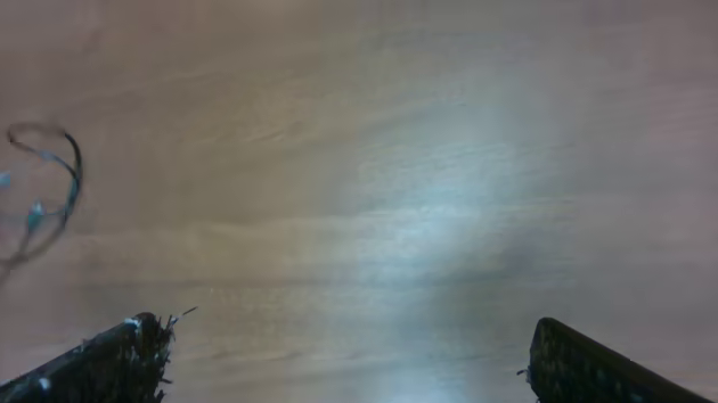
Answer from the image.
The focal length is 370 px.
[request] Camera-to-spot at pixel x=351, y=27 range?
(A) 469mm
(B) 132mm
(C) 249mm
[reply] (A)
[request] Say whether the spot at pixel x=382, y=145 is located less than 220mm from the camera that shot this.
(A) No
(B) Yes
[reply] (A)
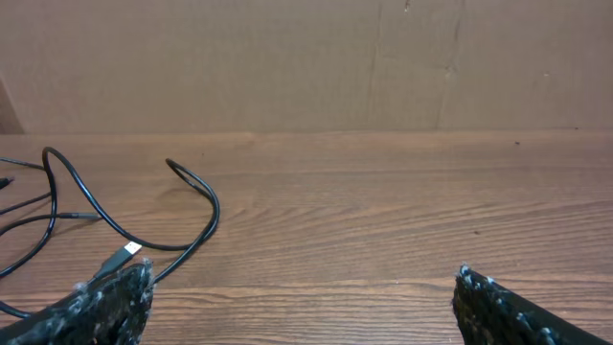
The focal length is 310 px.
[request] Camera-to-spot at pixel x=202, y=328 range?
(A) 91mm
(B) 260mm
(C) 154mm
[reply] (B)
[request] Say whether the spot at pixel x=488, y=287 is located less than 100mm from the camera that shot this.
(A) Yes
(B) No
[reply] (A)
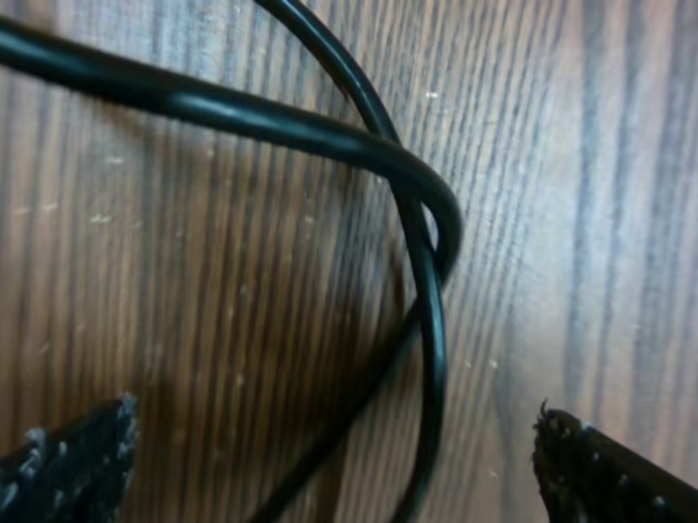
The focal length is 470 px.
[request] Camera-to-spot at pixel x=448, y=157 range?
(A) 110mm
(B) 62mm
[reply] (A)
[request] Say whether the spot at pixel x=345, y=436 is located less than 200mm from the camera that shot this.
(A) Yes
(B) No
[reply] (A)
